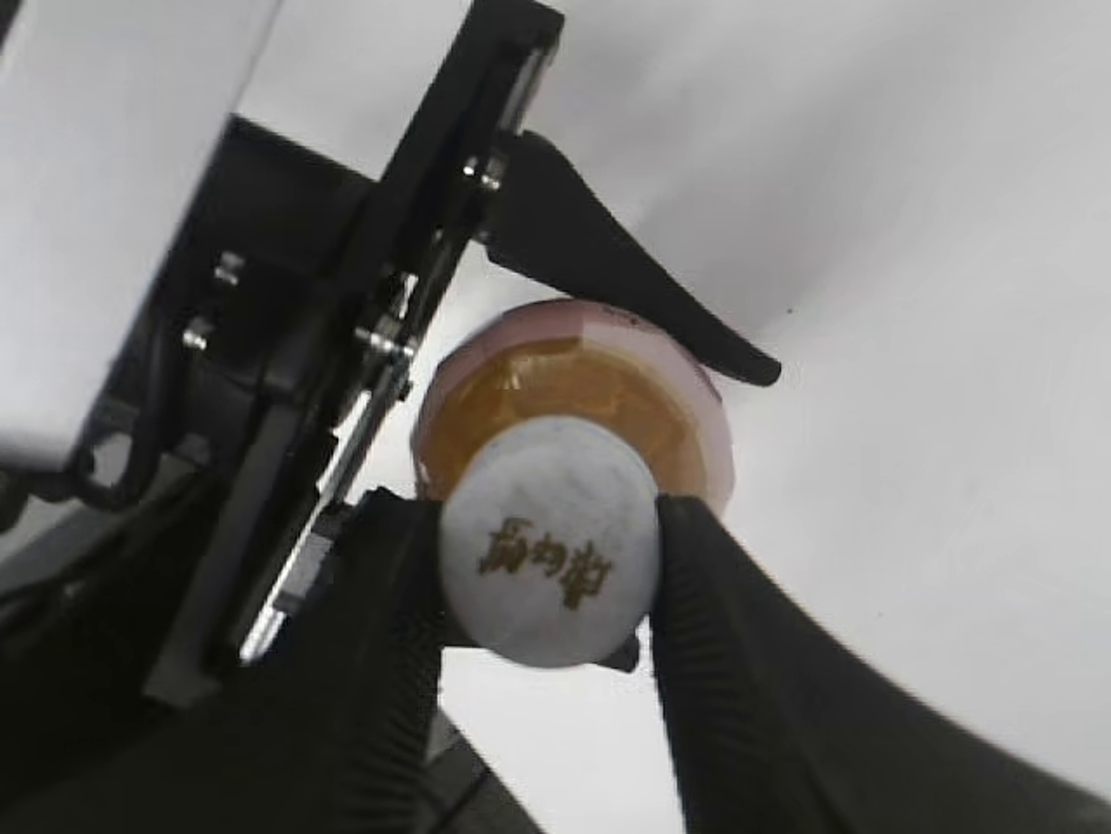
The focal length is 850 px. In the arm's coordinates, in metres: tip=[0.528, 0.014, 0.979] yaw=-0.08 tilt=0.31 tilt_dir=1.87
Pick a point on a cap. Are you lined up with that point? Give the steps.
Cap: pixel (549, 539)
Where the gripper would land: (551, 564)
Error right in the picture ≈ 0.001 m
Error up in the picture ≈ 0.008 m
Picture right, in the arm's axes = (cos(yaw), sin(yaw)) = (cos(-0.08), sin(-0.08)) = (0.997, -0.080)
Picture up, in the arm's axes = (-sin(yaw), cos(yaw)) = (0.080, 0.997)
Move = error right · picture right + error up · picture up = 0.001 · (0.997, -0.080) + 0.008 · (0.080, 0.997) = (0.002, 0.008) m
New position = tip + move = (0.528, 0.014) + (0.002, 0.008) = (0.530, 0.022) m
Length of the move = √(0.002² + 0.008²) = 0.008 m
Lined up (within 0.02 m)? 0.008 < 0.02, so yes
